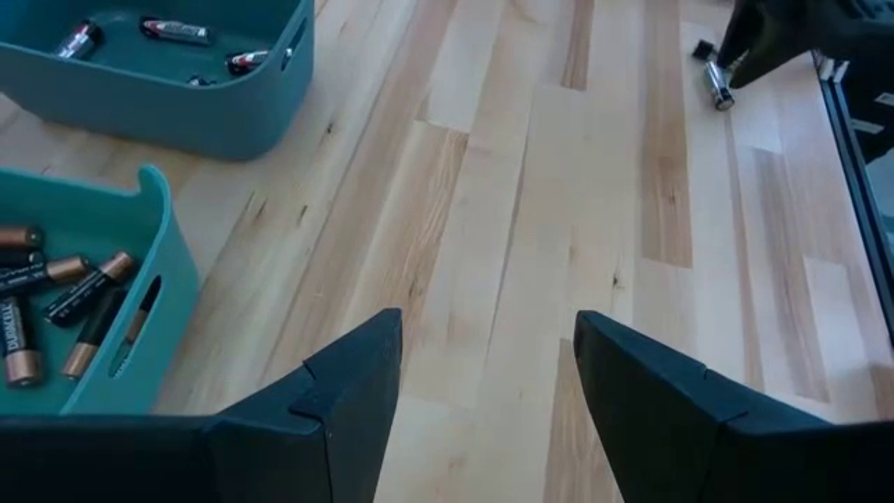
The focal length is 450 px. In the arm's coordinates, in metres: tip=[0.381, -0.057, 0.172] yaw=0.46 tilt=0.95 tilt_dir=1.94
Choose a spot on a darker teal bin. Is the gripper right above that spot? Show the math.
Darker teal bin: at (122, 95)
Spot straight below the gripper: (433, 461)
Error right in the picture ≈ -0.189 m
Error up in the picture ≈ 0.176 m
Picture right, in the arm's axes = (cos(yaw), sin(yaw)) = (cos(0.46), sin(0.46)) = (0.896, 0.444)
Picture up, in the arm's axes = (-sin(yaw), cos(yaw)) = (-0.444, 0.896)
Move = error right · picture right + error up · picture up = -0.189 · (0.896, 0.444) + 0.176 · (-0.444, 0.896) = (-0.247, 0.074) m
Target = tip + move = (0.381, -0.057) + (-0.247, 0.074) = (0.134, 0.017) m
Distance to move = √((-0.247)² + 0.074²) = 0.258 m
Lined up (within 0.02 m)? 0.258 ≥ 0.02, so no
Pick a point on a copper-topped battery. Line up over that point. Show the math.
Copper-topped battery: at (70, 308)
Spot straight below the gripper: (433, 461)
Error right in the picture ≈ -0.199 m
Error up in the picture ≈ 0.067 m
Picture right, in the arm's axes = (cos(yaw), sin(yaw)) = (cos(0.46), sin(0.46)) = (0.896, 0.444)
Picture up, in the arm's axes = (-sin(yaw), cos(yaw)) = (-0.444, 0.896)
Move = error right · picture right + error up · picture up = -0.199 · (0.896, 0.444) + 0.067 · (-0.444, 0.896) = (-0.208, -0.028) m
Target = tip + move = (0.381, -0.057) + (-0.208, -0.028) = (0.173, -0.085) m
Distance to move = √((-0.208)² + (-0.028)²) = 0.210 m
Already lined up (within 0.02 m)? 0.210 ≥ 0.02, so no
